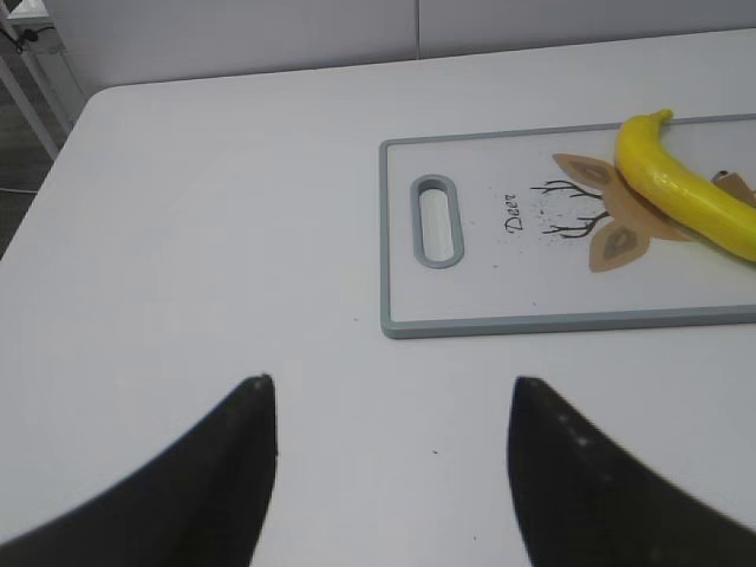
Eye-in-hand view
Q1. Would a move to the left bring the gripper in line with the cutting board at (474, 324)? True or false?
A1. False

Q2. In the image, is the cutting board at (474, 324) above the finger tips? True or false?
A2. True.

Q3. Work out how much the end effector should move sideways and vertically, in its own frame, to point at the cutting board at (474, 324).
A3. It's 0.062m right and 0.111m down.

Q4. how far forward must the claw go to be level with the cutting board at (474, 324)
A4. The cutting board at (474, 324): 0.272m.

